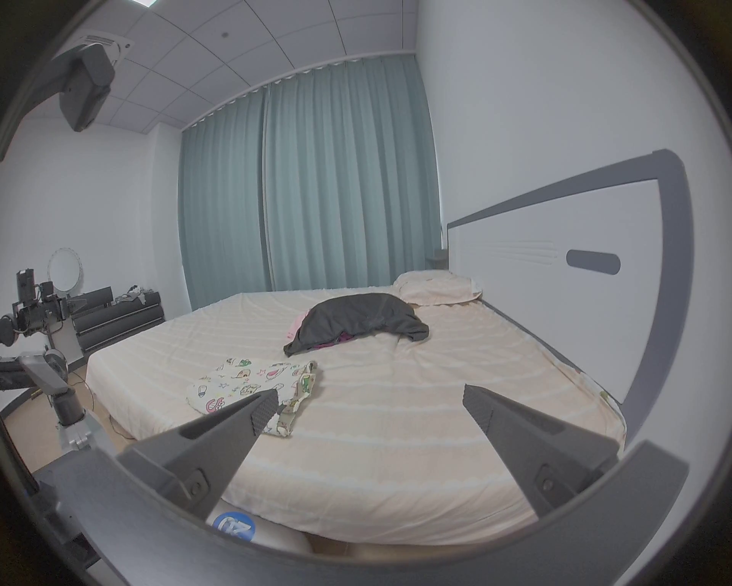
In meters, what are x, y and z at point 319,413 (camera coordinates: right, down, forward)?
(-0.091, 0.240, 0.354)

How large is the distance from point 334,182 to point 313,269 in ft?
2.826

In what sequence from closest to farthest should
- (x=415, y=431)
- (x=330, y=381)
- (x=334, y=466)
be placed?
(x=334, y=466)
(x=415, y=431)
(x=330, y=381)

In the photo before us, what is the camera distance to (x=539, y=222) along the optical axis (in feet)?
1.394

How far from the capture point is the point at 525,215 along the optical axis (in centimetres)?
48.7

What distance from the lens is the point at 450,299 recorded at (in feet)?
3.041

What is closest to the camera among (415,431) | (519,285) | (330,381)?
(415,431)

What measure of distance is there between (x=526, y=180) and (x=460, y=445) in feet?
2.342

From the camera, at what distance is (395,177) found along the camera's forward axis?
1.654 metres

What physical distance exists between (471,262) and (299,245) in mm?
1541

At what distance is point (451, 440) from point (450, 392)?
0.128 m

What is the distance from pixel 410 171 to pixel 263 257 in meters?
1.706

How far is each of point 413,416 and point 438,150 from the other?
1.916 meters

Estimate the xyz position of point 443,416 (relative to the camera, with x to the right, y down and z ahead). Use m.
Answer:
(0.147, 0.228, 0.318)

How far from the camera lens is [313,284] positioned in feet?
6.327

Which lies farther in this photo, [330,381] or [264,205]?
[264,205]

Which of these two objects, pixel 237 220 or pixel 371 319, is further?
pixel 237 220

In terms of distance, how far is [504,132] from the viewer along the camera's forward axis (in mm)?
489

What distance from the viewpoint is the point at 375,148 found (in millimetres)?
1585

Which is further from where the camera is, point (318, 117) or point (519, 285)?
point (318, 117)

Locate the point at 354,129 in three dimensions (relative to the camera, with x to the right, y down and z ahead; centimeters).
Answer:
(-10.0, -157.4, 156.2)

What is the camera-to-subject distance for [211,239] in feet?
6.447

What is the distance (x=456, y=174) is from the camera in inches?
43.37
